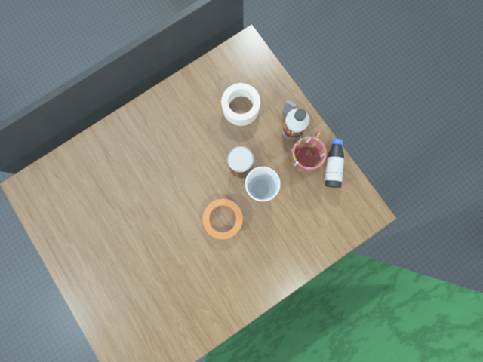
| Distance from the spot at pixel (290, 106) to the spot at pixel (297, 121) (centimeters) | 7.9 |
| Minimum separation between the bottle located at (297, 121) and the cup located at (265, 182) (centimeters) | 13.4 |
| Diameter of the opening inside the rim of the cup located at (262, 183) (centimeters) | 8.0 |
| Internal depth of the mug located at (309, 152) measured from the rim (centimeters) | 8.1 |
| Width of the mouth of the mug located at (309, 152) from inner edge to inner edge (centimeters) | 8.0 |
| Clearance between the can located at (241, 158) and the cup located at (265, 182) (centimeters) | 1.1 |
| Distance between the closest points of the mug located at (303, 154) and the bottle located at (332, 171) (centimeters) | 2.3 |
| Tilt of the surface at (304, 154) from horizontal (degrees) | 0 |
